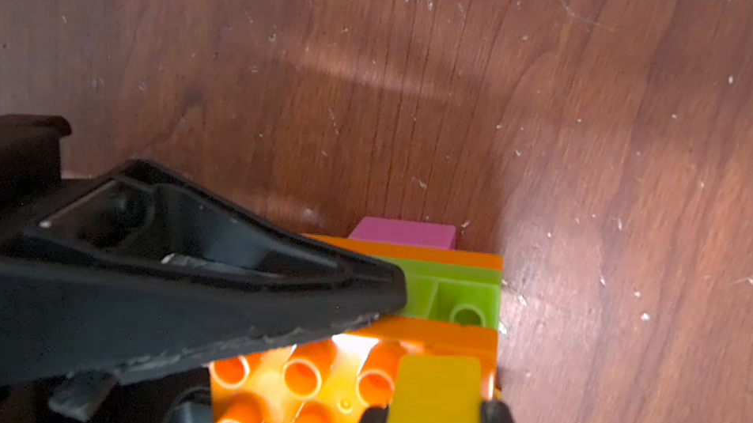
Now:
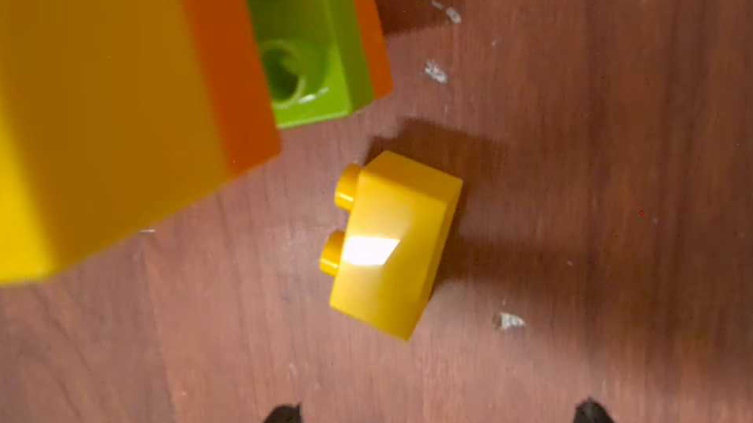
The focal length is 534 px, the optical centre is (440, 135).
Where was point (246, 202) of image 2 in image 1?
hidden
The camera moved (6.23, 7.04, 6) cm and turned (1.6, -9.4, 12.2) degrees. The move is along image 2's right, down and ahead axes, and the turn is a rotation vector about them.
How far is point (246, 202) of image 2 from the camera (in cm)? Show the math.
Same point in image 1: hidden, so can't triangulate
Depth ≈ 13.1 cm
